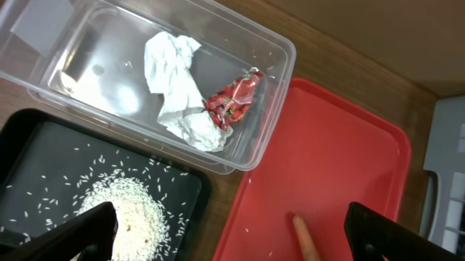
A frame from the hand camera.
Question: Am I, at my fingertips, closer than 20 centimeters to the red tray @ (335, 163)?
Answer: no

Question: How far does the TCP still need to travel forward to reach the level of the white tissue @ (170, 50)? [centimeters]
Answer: 28.6 centimeters

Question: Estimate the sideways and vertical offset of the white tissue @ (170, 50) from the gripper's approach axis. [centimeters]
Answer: left 9.1 centimeters, up 2.8 centimeters

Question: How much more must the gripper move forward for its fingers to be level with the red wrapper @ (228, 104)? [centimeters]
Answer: 27.2 centimeters

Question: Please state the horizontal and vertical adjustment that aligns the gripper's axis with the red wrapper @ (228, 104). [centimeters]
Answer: left 0.7 centimeters, down 5.0 centimeters

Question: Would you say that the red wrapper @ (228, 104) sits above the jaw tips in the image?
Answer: yes

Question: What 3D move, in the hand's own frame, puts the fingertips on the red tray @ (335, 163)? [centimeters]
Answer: right 18.5 centimeters, down 16.7 centimeters, forward 28.5 centimeters

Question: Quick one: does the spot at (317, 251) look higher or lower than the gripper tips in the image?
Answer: lower

